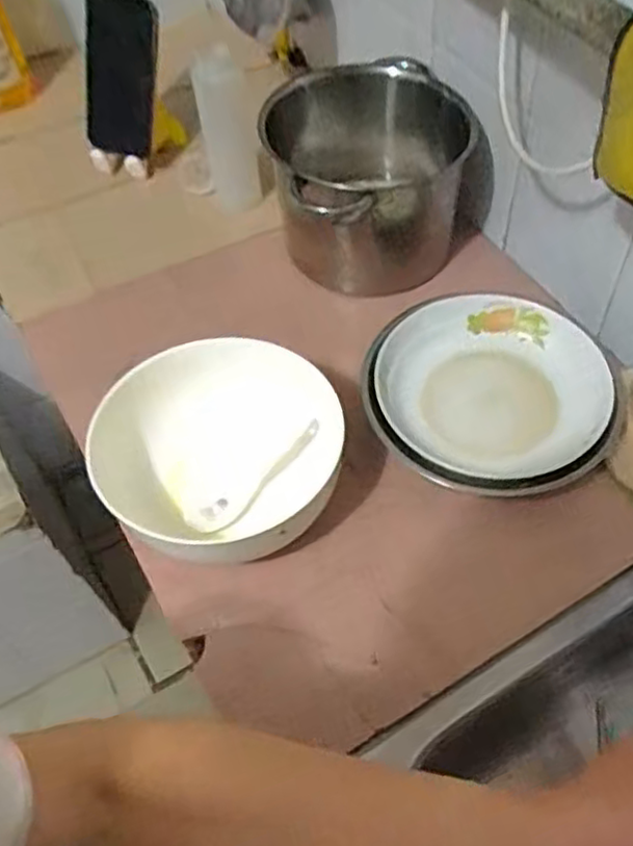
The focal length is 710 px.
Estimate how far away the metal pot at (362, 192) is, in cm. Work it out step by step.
Endpoints: (375, 60), (375, 297)
Actual size ≈ 23.1 cm
Size in the image = 297 - 60 = 237 px
Depth = focal length · actual size / size in the image = 710 · 23.1 / 237 = 69.2 cm
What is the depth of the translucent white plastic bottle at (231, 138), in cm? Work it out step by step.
Endpoints: (214, 46), (245, 211)
Actual size ≈ 17.5 cm
Size in the image = √((245 - 214)² + (211 - 46)²) = 168 px
Depth = focal length · actual size / size in the image = 710 · 17.5 / 168 = 74.0 cm
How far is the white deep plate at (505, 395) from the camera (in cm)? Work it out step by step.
Endpoints: (364, 395), (618, 395)
Actual size ≈ 22.4 cm
Size in the image = 618 - 364 = 254 px
Depth = focal length · actual size / size in the image = 710 · 22.4 / 254 = 62.6 cm
